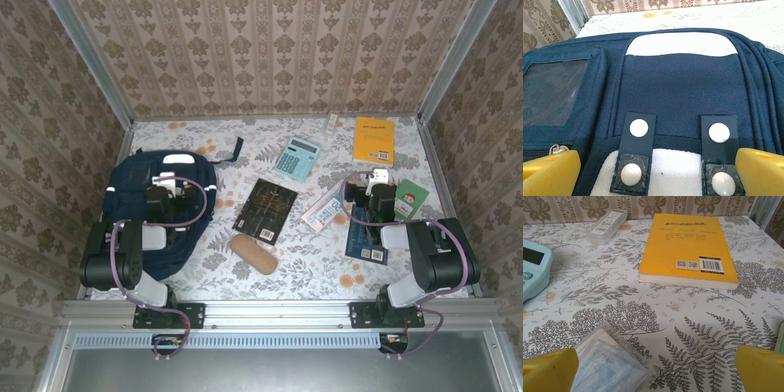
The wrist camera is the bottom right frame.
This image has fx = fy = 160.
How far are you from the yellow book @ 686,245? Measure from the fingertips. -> 226 mm
